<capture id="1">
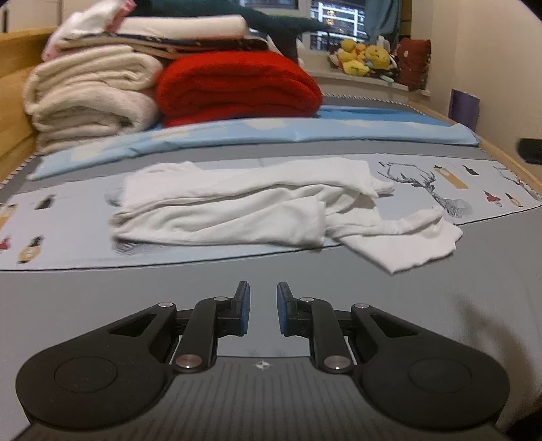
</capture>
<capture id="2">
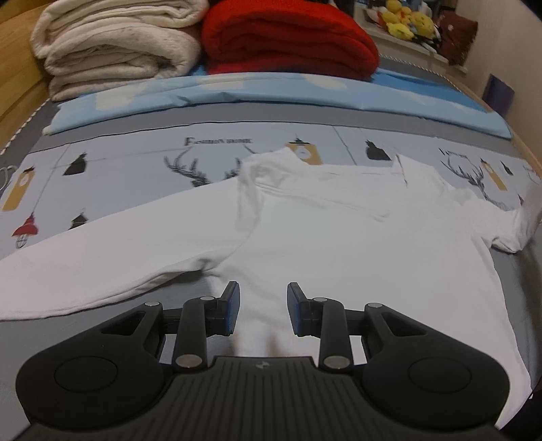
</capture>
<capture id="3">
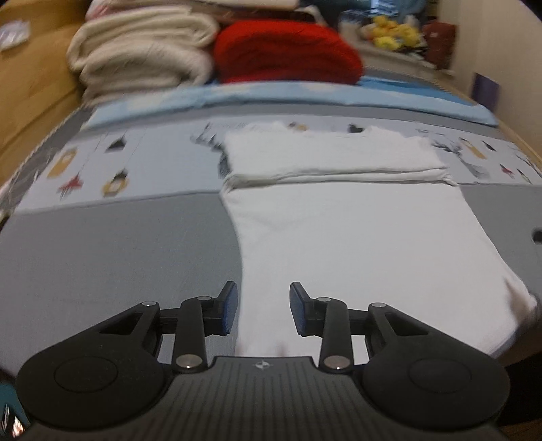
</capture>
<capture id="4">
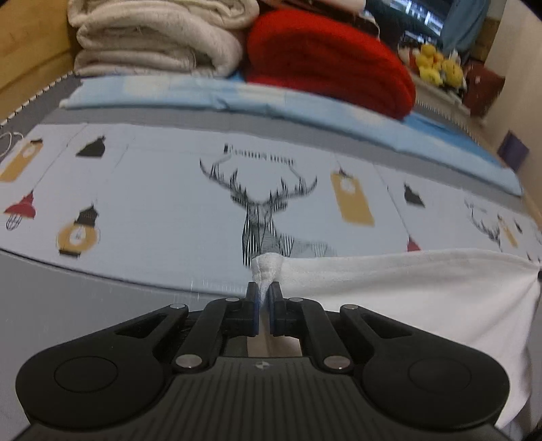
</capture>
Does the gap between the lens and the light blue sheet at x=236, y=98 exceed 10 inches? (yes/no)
Yes

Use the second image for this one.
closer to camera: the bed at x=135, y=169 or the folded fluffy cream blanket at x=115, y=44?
The bed

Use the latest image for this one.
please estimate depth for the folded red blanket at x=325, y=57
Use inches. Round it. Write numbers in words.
Twenty-three inches

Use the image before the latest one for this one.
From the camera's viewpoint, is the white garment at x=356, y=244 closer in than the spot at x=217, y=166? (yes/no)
Yes

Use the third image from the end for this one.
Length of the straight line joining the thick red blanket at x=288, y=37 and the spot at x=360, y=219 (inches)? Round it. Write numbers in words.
Twenty-three inches

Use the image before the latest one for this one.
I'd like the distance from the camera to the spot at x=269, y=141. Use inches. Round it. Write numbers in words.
Nineteen inches

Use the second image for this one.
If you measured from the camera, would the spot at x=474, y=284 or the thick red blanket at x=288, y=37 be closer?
The spot at x=474, y=284

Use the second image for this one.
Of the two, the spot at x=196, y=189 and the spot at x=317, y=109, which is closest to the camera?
The spot at x=196, y=189

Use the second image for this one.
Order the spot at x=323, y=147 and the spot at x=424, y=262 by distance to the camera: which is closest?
The spot at x=424, y=262

